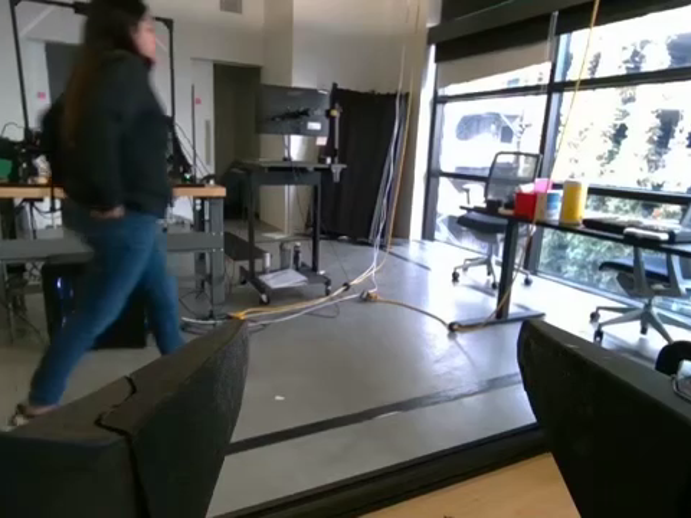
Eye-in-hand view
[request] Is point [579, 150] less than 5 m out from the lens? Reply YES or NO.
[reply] YES.
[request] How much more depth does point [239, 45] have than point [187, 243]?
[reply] It's 1.9 m farther away.
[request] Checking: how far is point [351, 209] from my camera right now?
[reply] Its depth is about 4.4 m.
